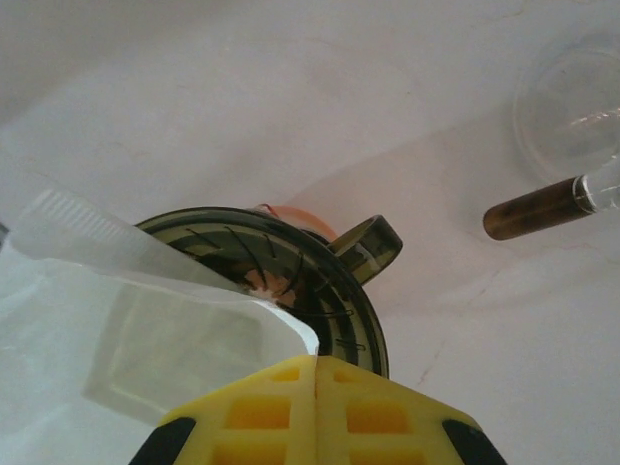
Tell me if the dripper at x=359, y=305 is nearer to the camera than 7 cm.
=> No.
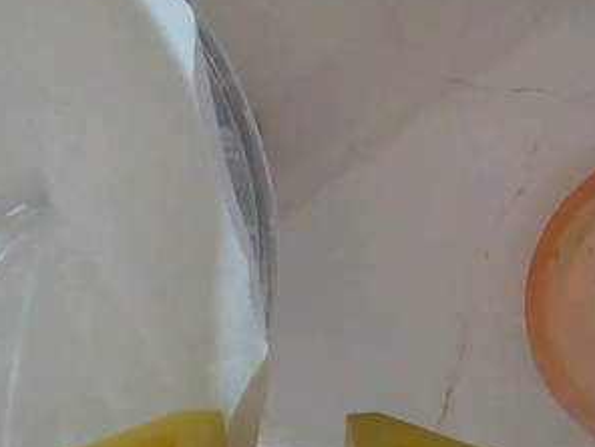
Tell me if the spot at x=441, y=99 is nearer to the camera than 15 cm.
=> No.
